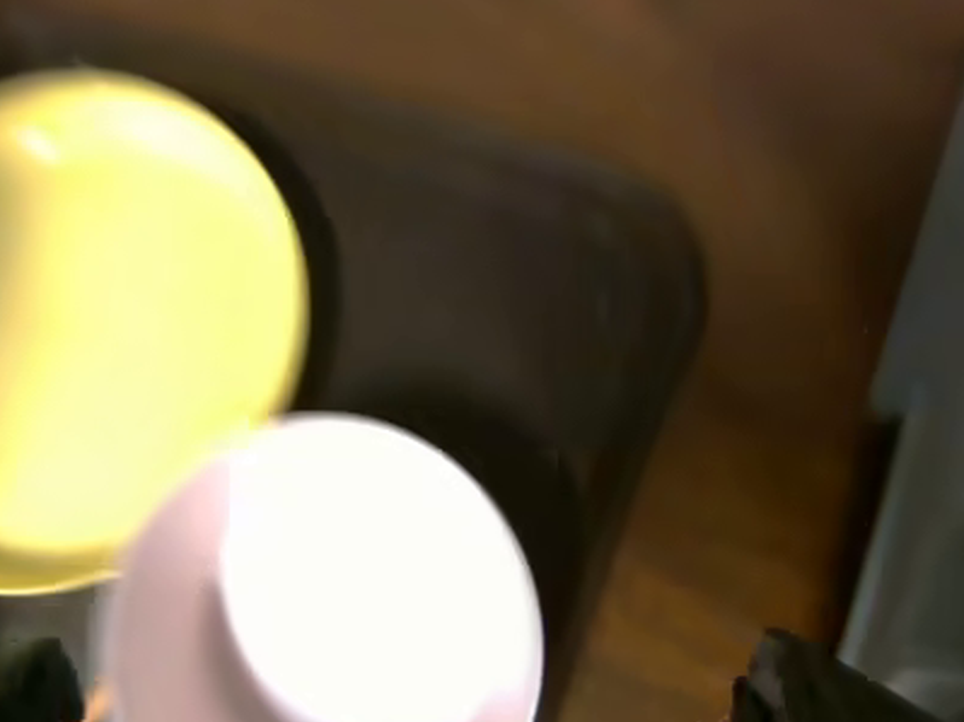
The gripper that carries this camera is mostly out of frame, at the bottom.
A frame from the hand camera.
side shift to align with the white-pink bowl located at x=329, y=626 (inches): left: 0.9
TCP to the white-pink bowl along tool axis (inches): 5.1
